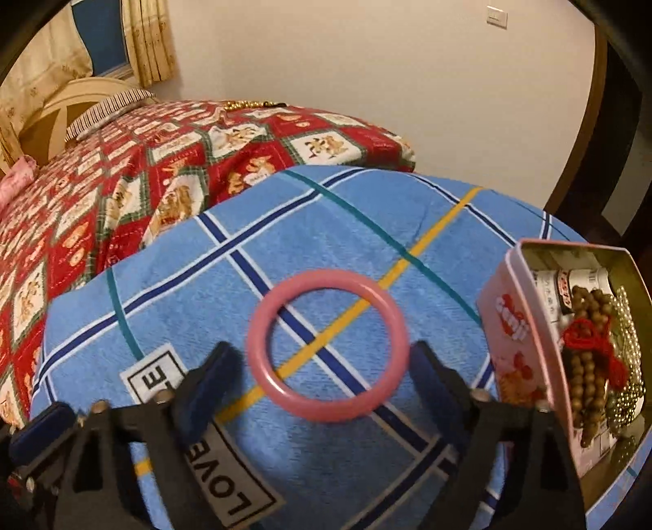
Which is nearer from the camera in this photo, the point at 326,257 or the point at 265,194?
the point at 326,257

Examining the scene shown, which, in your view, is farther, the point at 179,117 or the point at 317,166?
the point at 179,117

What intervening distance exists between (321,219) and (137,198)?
19.6 centimetres

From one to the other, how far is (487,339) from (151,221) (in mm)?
259

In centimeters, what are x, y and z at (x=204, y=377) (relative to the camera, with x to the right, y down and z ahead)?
(-4.3, 3.7, 8.2)

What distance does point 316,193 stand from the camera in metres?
0.17

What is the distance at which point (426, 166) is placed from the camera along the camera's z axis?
1.10 m

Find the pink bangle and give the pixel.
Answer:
[327,345]

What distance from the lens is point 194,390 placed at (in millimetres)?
74

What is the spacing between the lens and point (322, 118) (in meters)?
0.34

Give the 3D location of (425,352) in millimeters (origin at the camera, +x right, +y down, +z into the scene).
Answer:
(45, 31, 97)

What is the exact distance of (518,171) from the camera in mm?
763

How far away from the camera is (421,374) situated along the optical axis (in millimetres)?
94

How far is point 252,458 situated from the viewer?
84 millimetres

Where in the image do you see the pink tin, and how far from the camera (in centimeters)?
(526,351), 7.9 centimeters

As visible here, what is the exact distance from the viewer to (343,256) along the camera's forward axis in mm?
143

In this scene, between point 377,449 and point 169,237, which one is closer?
point 377,449

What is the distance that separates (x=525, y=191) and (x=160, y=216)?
4.214 ft

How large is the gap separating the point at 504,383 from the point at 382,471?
74 mm
